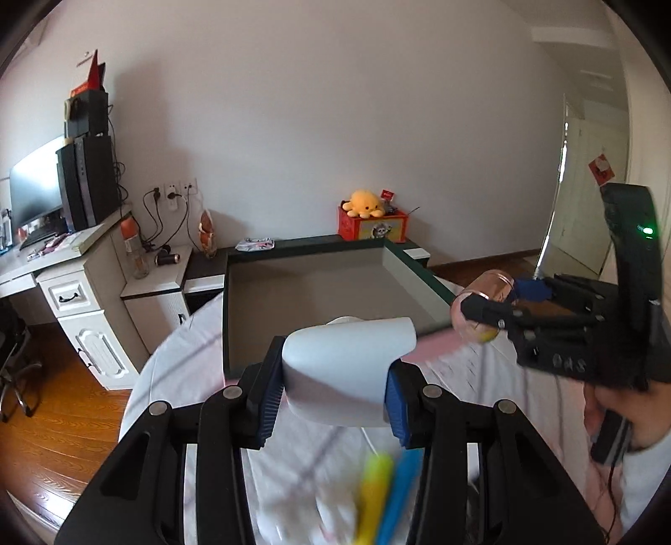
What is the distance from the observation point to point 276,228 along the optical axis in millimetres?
1319

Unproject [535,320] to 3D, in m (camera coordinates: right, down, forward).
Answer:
(0.119, 0.026, 0.113)

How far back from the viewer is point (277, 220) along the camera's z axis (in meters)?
1.30

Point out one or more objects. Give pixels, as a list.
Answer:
- dark tray (235, 294)

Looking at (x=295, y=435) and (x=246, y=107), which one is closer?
(x=295, y=435)

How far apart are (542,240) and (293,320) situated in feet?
11.07

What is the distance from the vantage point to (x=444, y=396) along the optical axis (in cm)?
6.8

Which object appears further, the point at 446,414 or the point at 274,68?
the point at 274,68

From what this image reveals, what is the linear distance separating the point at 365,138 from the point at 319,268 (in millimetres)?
1084

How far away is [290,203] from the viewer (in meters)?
1.28

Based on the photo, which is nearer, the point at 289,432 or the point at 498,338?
the point at 289,432

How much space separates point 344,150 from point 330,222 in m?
0.40

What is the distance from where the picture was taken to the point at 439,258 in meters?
1.83

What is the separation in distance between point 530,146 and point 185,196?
273.5cm

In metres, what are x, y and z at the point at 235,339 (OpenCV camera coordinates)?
(-0.114, 0.077, 0.293)

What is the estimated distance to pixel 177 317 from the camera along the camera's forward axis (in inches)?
37.26

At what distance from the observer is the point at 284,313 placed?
0.35 m

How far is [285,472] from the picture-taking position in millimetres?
168
